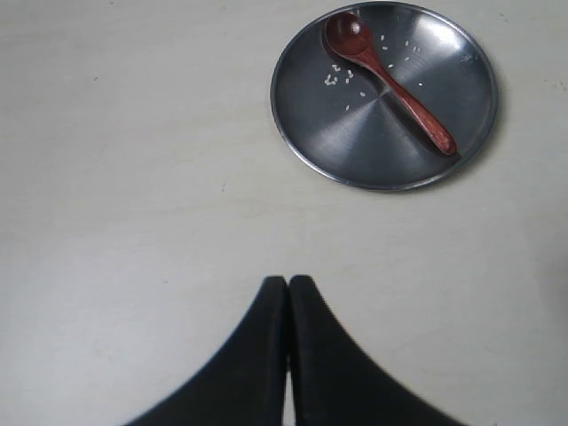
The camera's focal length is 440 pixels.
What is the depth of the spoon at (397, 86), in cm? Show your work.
Actual size ≈ 17.5 cm
Edge pixels: (329, 18), (455, 144)
Size in pixels = √((455 - 329)² + (144 - 18)²) = 178 px
Distance from the camera = focal length · actual size / size in pixels = 440 · 17.5 / 178 = 43.3 cm
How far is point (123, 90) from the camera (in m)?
0.435
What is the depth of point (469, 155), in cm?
37.3
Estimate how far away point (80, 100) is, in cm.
43.3
